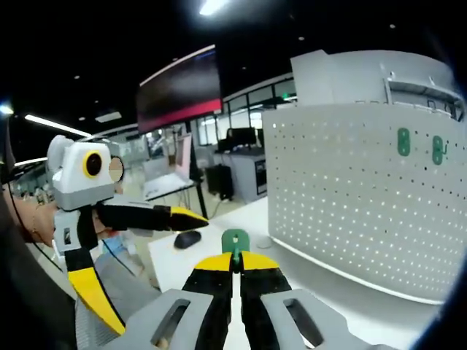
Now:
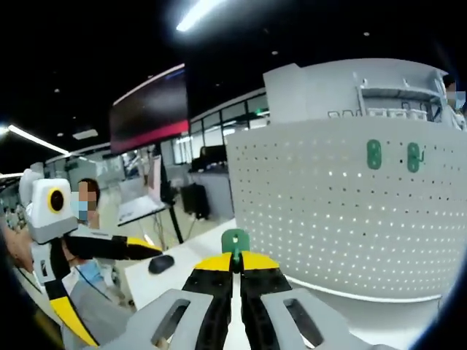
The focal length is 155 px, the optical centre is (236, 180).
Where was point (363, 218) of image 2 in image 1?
[390, 203]
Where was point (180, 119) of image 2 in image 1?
[211, 99]
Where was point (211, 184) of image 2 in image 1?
[237, 165]
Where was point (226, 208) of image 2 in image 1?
[251, 190]
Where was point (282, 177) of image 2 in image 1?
[317, 156]
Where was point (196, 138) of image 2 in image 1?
[222, 120]
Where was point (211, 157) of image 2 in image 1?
[238, 139]
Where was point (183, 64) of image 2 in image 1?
[213, 45]
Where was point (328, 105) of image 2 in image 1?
[355, 94]
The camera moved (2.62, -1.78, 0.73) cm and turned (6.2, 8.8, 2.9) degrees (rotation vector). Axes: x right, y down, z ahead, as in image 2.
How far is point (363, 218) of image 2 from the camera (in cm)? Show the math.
Match in image 1: (390, 203)
Lens distortion: too large to triangulate
Depth: about 18.9 cm
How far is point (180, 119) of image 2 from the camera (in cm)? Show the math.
Match in image 1: (211, 99)
Lens distortion: too large to triangulate
Depth: about 57.7 cm
